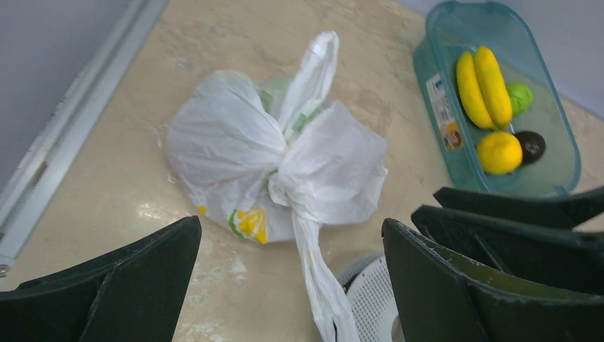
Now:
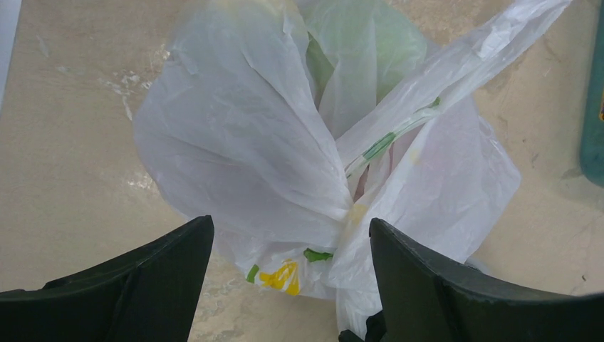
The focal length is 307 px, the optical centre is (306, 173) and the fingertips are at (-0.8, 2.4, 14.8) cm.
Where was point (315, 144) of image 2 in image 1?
[263, 117]
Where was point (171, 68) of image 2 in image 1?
[194, 96]
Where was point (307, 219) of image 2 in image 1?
[263, 152]
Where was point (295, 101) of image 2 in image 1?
[253, 102]
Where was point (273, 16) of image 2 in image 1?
[242, 78]
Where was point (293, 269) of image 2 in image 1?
[260, 215]
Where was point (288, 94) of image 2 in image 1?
[249, 99]
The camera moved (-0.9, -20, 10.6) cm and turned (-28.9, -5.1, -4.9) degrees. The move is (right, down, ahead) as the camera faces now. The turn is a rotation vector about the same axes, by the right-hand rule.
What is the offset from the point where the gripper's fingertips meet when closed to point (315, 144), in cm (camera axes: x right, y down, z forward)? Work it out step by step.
Same point in image 1: (263, 117)
Lens distortion: small
With the camera's turn undone = (263, 117) rotated by (28.9, 5.1, 4.9) degrees = (297, -80)
Shift in y = -80 - 144 = -224 px
Pixels from centre = -80 - 173 = -253 px
Depth = (focal length * move down - pixels from centre * move ahead) / shift = (307 * (-20) - (-253) * 10.6) / (-224) = (-6140 - (-2681.8)) / (-224) = -3458.2 / (-224) = 15.4 cm
Right of the camera = (x - centre x) * depth / focal length = (315 - 306) * 15.4 / 307 = 0.5 cm
Down from the camera = (y - centre y) * depth / focal length = (144 - 173) * 15.4 / 307 = -1.5 cm
From the fingertips = (right, down, depth) - fingertips = (0.5, -1.5, 15.4) - (-0.8, 2.4, 14.8) = (1.3, -3.9, 0.6) cm
Between the fingers? no
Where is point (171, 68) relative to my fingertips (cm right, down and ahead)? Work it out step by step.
Same point in image 1: (194, 96)
Lens distortion: small
With the camera's turn undone = (194, 96) rotated by (28.9, 5.1, 4.9) degrees = (210, -119)
Shift in y = -119 - 68 = -187 px
Pixels from centre = -119 - 173 = -292 px
Depth = (focal length * move down - pixels from centre * move ahead) / shift = (307 * (-20) - (-292) * 10.6) / (-187) = (-6140 - (-3095.2)) / (-187) = -3044.8 / (-187) = 16.3 cm
Right of the camera ≈ -7.3 cm
Down from the camera ≈ -5.7 cm
From the fingertips = (right, down, depth) - fingertips = (-7.3, -5.7, 16.3) - (-0.8, 2.4, 14.8) = (-6.5, -8.1, 1.5) cm
Between the fingers? no
